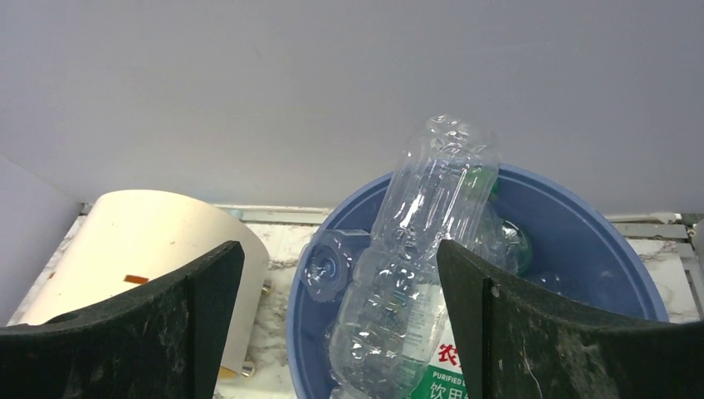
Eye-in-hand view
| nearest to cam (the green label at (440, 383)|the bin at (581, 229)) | The green label. |
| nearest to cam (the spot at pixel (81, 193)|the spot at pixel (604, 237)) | The spot at pixel (604, 237). |
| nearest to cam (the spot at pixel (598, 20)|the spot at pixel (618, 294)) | The spot at pixel (618, 294). |
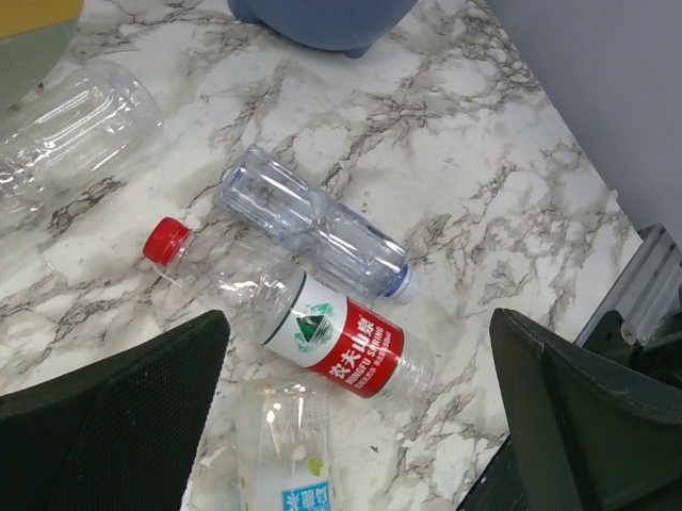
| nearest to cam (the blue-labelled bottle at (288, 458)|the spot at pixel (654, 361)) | The blue-labelled bottle at (288, 458). |
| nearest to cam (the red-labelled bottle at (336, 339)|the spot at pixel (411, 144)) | The red-labelled bottle at (336, 339). |
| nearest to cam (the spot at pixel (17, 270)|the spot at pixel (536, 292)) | The spot at pixel (17, 270). |
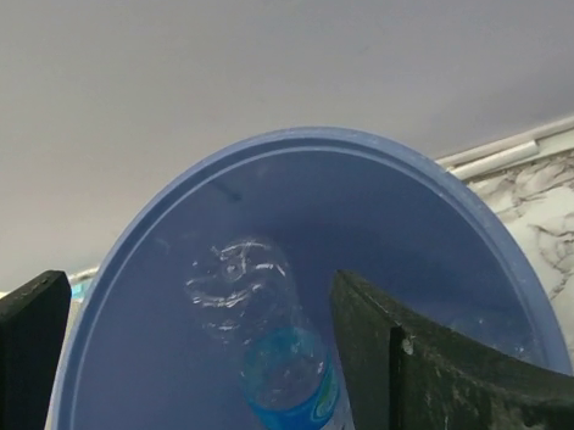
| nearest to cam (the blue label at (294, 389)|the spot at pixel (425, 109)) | The blue label at (294, 389). |
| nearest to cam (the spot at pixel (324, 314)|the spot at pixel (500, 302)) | The spot at pixel (500, 302). |
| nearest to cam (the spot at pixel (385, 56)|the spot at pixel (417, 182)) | The spot at pixel (417, 182). |
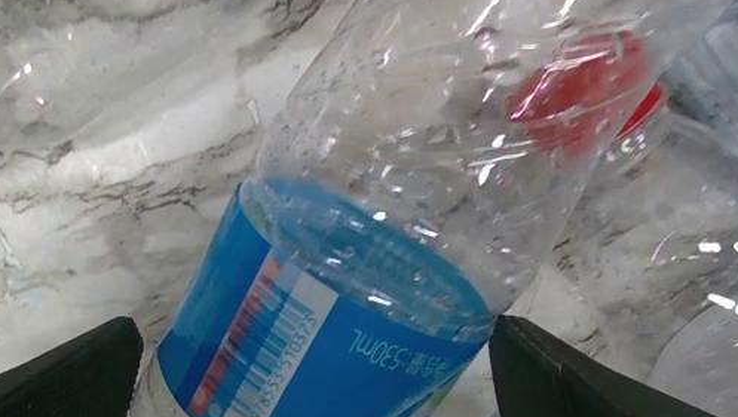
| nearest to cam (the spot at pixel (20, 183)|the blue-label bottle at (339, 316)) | The blue-label bottle at (339, 316). |
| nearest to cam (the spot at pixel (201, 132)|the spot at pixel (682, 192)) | The spot at pixel (201, 132). |
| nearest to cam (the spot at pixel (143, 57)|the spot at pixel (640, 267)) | The spot at pixel (143, 57). |
